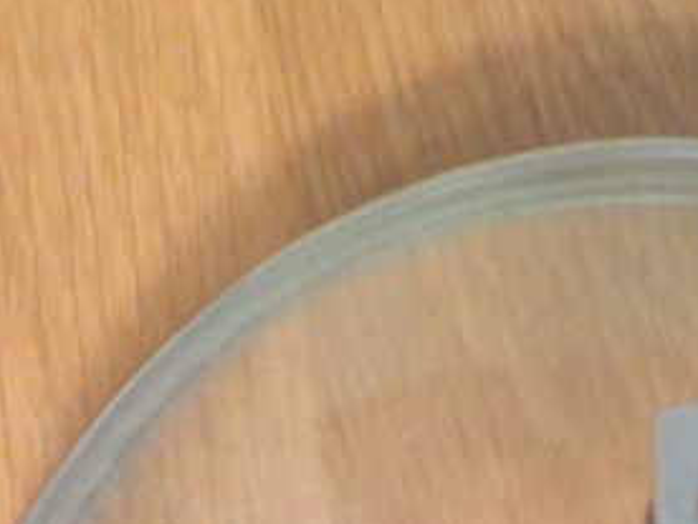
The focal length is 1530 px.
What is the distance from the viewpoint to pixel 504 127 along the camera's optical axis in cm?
18.2

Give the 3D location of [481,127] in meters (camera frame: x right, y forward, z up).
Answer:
(0.016, 0.182, 0.016)

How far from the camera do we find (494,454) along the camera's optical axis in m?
0.183

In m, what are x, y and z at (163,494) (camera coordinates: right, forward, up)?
(-0.022, 0.183, -0.027)

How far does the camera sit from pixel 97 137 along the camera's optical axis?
0.598 ft

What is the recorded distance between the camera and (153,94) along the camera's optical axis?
0.182 metres

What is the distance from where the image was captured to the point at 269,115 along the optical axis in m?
0.182

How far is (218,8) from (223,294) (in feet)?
0.111

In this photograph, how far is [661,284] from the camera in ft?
0.597

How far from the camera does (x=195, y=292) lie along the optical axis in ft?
0.602

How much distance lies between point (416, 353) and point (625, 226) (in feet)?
0.096

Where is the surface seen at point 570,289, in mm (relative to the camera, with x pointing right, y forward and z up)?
(26, 182, -3)

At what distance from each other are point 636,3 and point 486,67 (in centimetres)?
2.0

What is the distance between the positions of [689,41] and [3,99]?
0.267 feet

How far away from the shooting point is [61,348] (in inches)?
7.21

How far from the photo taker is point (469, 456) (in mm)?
183
